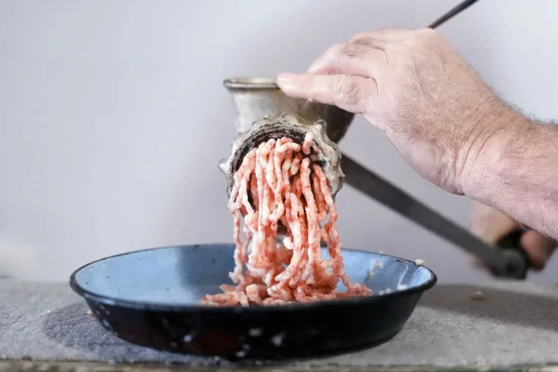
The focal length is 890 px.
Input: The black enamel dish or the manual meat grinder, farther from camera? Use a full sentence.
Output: When the black enamel dish and the manual meat grinder are compared by camera distance, the farther is the manual meat grinder.
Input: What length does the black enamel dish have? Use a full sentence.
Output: The longest side of the black enamel dish is approximately 20.8 cm.
